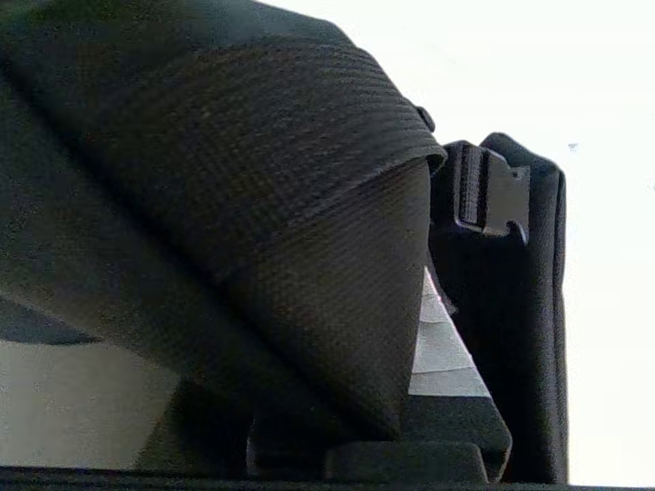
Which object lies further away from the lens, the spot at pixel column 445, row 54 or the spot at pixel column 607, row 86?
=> the spot at pixel column 607, row 86
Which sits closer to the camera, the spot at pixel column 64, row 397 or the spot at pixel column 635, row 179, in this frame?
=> the spot at pixel column 64, row 397
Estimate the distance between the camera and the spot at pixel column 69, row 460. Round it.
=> approx. 17 cm
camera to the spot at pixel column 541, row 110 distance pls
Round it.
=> approx. 59 cm
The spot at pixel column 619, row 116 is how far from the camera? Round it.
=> approx. 62 cm
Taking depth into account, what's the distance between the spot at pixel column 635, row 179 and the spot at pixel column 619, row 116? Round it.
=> approx. 9 cm
